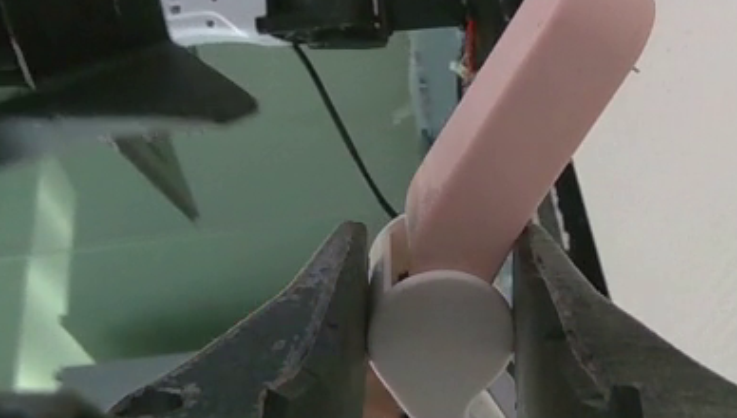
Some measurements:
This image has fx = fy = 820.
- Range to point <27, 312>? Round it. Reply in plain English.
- Looks like 226 centimeters.
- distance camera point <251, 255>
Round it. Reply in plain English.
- Point <251, 255> sits about 213 centimeters away.
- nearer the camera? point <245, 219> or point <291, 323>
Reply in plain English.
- That's point <291, 323>.
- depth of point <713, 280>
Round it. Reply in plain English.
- Depth: 27 centimeters.
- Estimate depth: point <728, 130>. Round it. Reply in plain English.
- Its depth is about 24 centimeters.
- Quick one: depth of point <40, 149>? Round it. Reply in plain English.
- The depth is 27 centimeters.
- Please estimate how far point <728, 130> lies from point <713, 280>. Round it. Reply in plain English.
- Somewhere around 5 centimeters.
